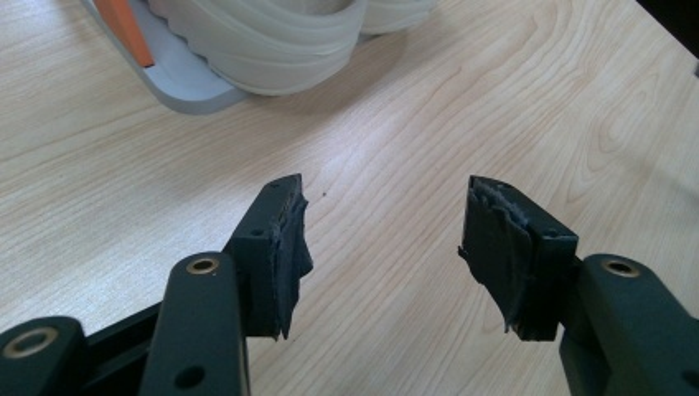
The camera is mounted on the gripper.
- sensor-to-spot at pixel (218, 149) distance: 7.5 inches
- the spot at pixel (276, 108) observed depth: 8.4 inches
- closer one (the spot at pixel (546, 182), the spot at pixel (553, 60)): the spot at pixel (546, 182)
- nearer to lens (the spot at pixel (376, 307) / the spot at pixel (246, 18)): the spot at pixel (246, 18)
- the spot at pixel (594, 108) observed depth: 12.6 inches
